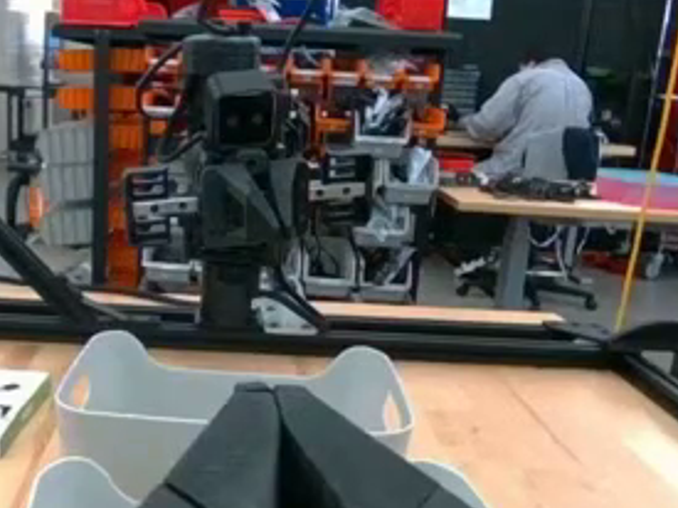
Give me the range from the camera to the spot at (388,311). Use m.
0.85 m.
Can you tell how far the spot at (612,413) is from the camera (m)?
0.69 m.
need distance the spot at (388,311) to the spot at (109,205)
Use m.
1.70 m.
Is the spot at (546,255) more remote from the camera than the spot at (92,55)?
Yep.
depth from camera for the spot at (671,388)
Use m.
0.71 m.
